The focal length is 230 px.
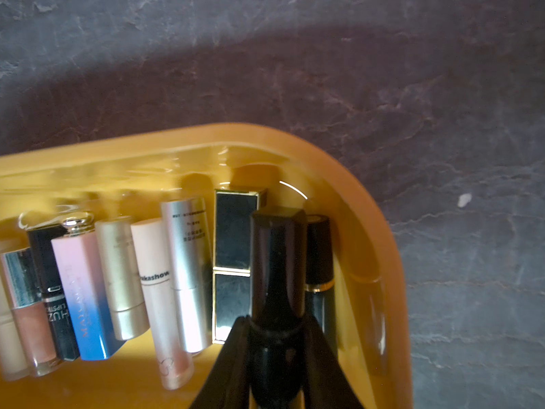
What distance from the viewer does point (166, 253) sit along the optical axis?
0.126 m

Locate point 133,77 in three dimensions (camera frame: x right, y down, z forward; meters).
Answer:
(-0.080, -0.068, 0.131)

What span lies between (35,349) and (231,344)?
0.153 metres

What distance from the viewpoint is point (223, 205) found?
110 mm

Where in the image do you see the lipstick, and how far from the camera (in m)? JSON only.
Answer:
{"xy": [278, 254], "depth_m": 0.074}

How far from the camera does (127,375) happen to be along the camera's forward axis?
162 mm

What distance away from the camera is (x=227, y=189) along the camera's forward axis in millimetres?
110

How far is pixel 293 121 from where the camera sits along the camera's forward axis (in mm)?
123

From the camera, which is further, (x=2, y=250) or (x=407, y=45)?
(x=2, y=250)

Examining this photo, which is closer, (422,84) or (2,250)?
(422,84)

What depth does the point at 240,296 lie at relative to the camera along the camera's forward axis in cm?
11.7

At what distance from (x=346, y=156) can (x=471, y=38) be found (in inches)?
2.99

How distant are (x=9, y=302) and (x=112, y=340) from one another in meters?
0.065

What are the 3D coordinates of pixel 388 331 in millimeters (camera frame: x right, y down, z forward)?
(33, 34, 66)

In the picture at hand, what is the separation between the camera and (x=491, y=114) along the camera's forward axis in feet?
0.363

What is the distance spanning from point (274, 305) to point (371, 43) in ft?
0.401

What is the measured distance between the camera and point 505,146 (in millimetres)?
112
